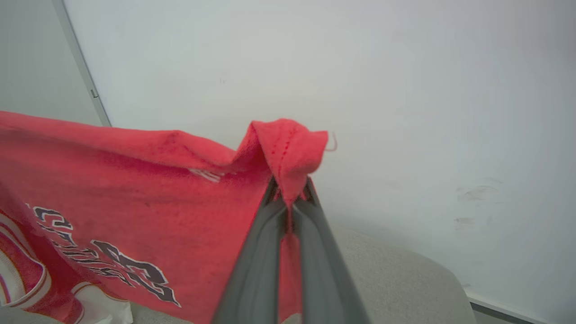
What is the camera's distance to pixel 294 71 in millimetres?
563

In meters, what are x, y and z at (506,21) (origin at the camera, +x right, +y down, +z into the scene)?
(0.403, -0.253, 0.377)

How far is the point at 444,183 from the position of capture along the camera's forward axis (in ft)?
1.832

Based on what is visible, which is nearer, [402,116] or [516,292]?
[402,116]

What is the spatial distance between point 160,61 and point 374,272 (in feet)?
2.781

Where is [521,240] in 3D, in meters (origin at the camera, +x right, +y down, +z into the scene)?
(0.629, 0.217, 0.553)

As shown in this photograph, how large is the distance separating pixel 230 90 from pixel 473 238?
819 millimetres

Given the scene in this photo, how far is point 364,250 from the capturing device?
50.2cm

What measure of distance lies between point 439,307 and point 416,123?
38.6 centimetres

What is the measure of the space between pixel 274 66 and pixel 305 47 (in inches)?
3.67

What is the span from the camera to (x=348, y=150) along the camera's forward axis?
24.10 inches

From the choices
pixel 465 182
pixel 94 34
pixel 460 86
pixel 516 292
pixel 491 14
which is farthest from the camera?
pixel 94 34

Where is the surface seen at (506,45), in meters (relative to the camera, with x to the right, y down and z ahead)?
(0.416, -0.216, 0.393)

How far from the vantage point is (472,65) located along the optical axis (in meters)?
0.428

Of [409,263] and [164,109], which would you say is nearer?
[409,263]

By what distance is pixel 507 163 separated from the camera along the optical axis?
1.585 ft

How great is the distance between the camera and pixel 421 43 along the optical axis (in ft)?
1.448

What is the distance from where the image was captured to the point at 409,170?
1.890 ft

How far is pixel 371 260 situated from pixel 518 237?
17.17 inches

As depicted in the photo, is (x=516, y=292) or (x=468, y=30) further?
(x=516, y=292)

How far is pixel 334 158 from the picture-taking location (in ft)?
2.095

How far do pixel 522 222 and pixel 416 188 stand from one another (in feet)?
0.890

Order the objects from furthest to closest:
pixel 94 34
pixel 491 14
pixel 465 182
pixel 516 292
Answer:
1. pixel 94 34
2. pixel 516 292
3. pixel 465 182
4. pixel 491 14
